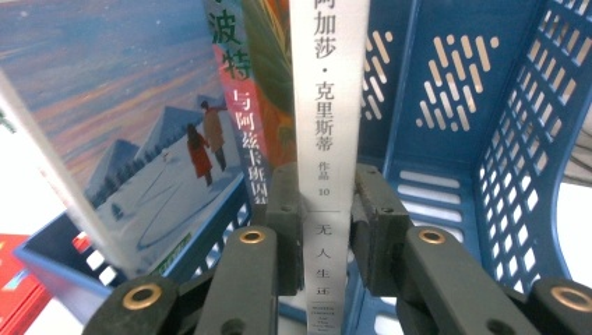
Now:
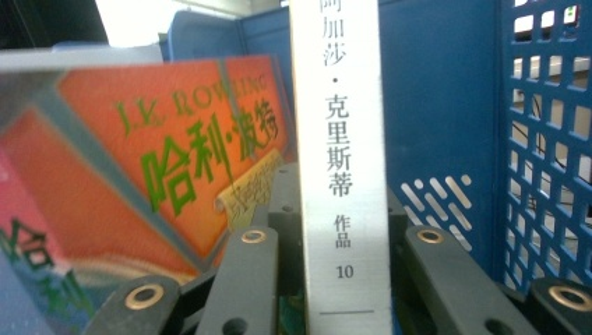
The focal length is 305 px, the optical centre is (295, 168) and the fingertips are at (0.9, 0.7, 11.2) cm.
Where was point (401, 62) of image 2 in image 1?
out of view
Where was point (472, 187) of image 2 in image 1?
[497, 51]
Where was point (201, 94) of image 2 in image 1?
out of view
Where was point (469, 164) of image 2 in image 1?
[503, 25]
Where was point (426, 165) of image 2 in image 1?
[463, 20]
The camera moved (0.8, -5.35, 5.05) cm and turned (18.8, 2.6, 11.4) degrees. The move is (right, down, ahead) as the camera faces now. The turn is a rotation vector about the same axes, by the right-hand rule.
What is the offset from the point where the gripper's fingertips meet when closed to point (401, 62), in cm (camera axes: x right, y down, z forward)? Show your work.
In image 1: out of view, so can't triangulate
Estimated depth ≈ 20.1 cm
Right of the camera = (x - centre x) × depth / focal length = (401 - 295) × 20.1 / 305 = 7.0 cm
Down from the camera = (y - centre y) × depth / focal length = (62 - 168) × 20.1 / 305 = -7.0 cm
From the fingertips = (right, down, depth) - fingertips = (7.0, -7.0, 20.1) - (0.9, 0.7, 11.2) = (6.1, -7.7, 8.9) cm
If I closed now, would that point be between the fingertips? no
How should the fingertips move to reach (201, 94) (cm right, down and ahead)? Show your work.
In image 1: out of view, so can't triangulate
Estimated depth ≈ 12.2 cm
Right of the camera = (x - centre x) × depth / focal length = (201 - 295) × 12.2 / 305 = -3.8 cm
Down from the camera = (y - centre y) × depth / focal length = (94 - 168) × 12.2 / 305 = -3.0 cm
From the fingertips = (right, down, depth) - fingertips = (-3.8, -3.0, 12.2) - (0.9, 0.7, 11.2) = (-4.7, -3.7, 1.0) cm
If I closed now, would that point be between the fingertips? no
